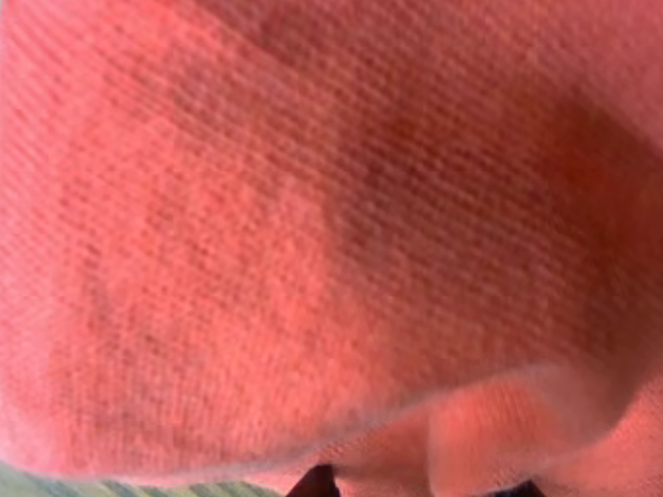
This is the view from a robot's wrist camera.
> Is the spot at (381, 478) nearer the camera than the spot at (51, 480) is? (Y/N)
Y
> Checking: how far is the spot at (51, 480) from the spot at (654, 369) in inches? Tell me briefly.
They're about 5 inches apart.
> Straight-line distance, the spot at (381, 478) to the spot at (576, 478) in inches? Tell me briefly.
About 1 inch apart.
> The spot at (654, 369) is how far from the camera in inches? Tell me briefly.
The camera is 3 inches from the spot at (654, 369).
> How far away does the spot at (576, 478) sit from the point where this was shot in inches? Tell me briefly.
3 inches from the camera.
